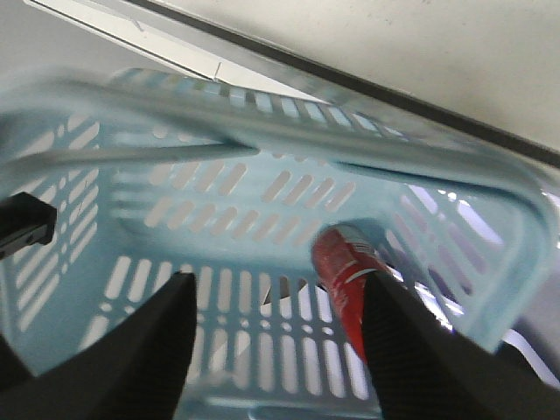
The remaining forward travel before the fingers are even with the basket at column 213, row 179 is 0.214 metres.
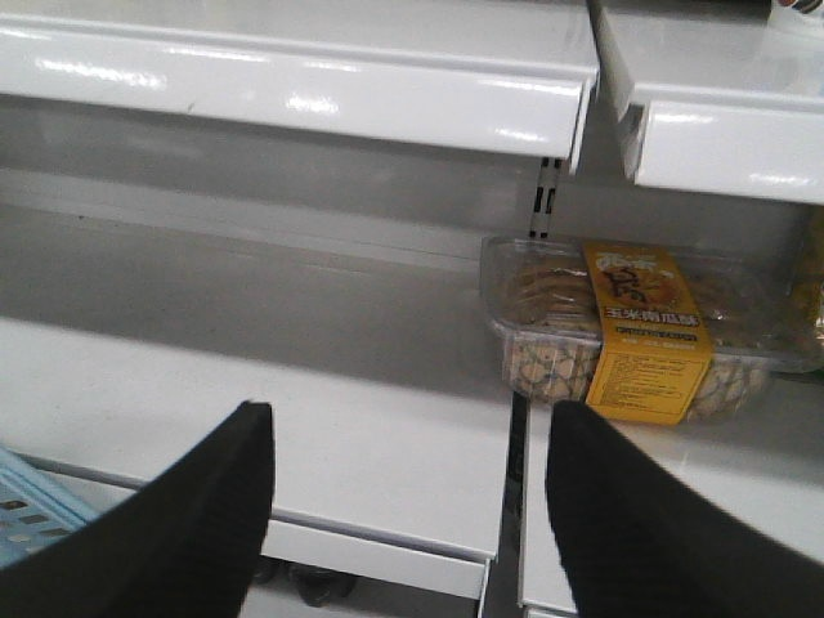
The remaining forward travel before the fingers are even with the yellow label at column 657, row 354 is 0.299 metres.
